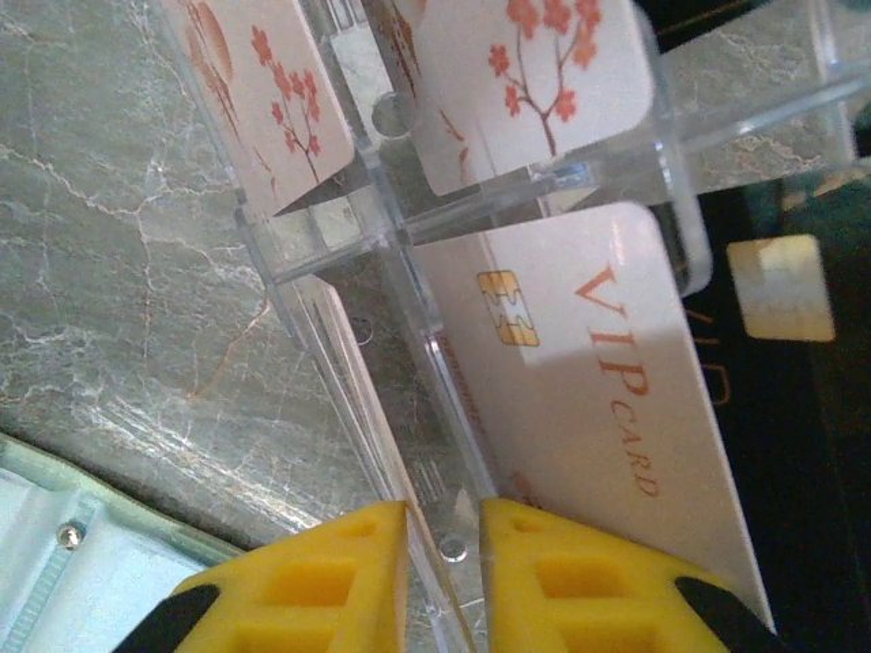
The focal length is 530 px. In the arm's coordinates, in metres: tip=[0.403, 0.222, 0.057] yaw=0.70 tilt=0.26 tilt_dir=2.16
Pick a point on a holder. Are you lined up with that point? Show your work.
Holder: pixel (55, 585)
Where the gripper would land: (438, 438)
Offset right in the picture: about -0.098 m
Offset up in the picture: about -0.038 m
Picture right, in the arm's axes = (cos(yaw), sin(yaw)) = (cos(0.70), sin(0.70)) = (0.765, 0.644)
Picture up, in the arm's axes = (-sin(yaw), cos(yaw)) = (-0.644, 0.765)
Move = offset right * picture right + offset up * picture up = -0.098 * (0.765, 0.644) + (-0.038) * (-0.644, 0.765) = (-0.050, -0.092) m
Target = tip + move = (0.403, 0.222) + (-0.050, -0.092) = (0.353, 0.130) m
Length of the move = sqrt((-0.050)^2 + (-0.092)^2) = 0.105 m
Lined up (within 0.02 m)? 0.105 >= 0.02, so no
